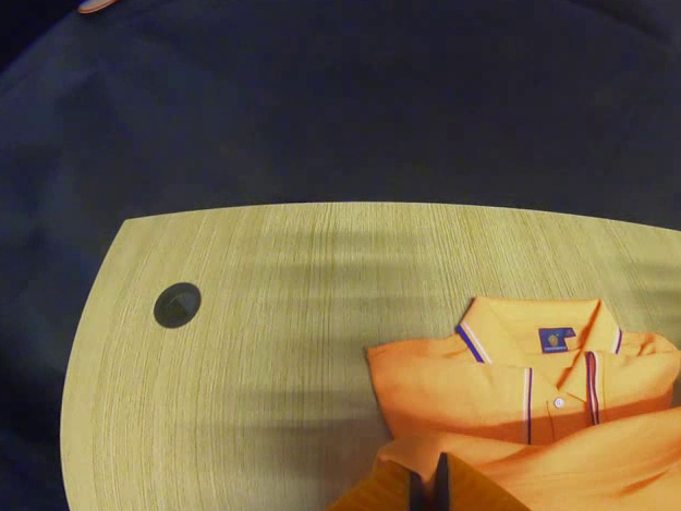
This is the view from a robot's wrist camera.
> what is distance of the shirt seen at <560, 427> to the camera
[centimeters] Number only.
22.4
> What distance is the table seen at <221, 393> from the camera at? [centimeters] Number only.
28.7
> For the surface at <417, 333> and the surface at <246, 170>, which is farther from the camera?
surface at <246, 170>
